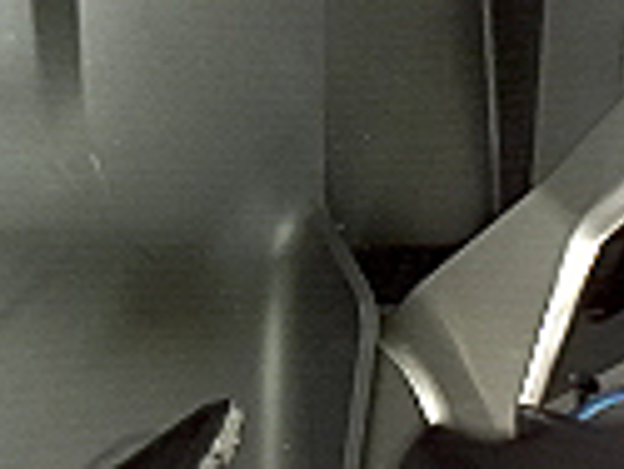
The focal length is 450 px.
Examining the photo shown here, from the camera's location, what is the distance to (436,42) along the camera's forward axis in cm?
33.5

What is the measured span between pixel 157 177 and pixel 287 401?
0.441ft

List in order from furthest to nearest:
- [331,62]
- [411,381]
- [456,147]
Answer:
[456,147]
[331,62]
[411,381]

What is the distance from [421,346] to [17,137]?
7.66 inches

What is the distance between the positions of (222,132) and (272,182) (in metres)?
0.04

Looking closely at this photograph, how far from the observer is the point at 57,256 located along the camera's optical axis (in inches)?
7.07

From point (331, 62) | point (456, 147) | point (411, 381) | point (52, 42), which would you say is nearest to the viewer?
point (52, 42)

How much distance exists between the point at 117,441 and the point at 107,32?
0.595 feet

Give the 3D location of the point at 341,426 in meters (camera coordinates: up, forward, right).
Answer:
(-0.099, 0.230, 0.015)

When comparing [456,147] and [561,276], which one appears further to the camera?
[456,147]

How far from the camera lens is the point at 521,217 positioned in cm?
18.8

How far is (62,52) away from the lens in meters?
0.17

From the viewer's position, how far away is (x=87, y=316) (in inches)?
7.40

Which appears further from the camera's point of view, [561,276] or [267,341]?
[267,341]

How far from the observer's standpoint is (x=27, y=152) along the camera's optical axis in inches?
6.74

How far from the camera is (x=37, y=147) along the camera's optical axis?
0.17 meters

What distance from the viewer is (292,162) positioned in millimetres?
234

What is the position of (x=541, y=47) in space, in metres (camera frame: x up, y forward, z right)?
(0.137, 0.340, 0.167)

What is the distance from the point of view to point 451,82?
343mm

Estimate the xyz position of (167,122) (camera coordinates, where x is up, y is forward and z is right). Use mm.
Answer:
(51, 200, -66)

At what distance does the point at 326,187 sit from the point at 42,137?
0.16 metres

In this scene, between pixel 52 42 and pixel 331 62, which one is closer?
pixel 52 42

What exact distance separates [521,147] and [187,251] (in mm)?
274
